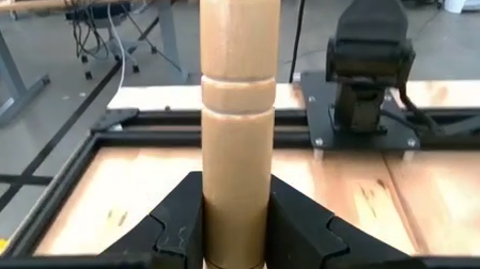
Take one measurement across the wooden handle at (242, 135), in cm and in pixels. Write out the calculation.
Physical size ≈ 1.6 cm
Endpoints: (202, 135), (272, 135)
Size in pixels = 272 - 202 = 70 px
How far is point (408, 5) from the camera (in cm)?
335.8
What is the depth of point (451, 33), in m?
2.752
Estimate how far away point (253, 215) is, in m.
0.085
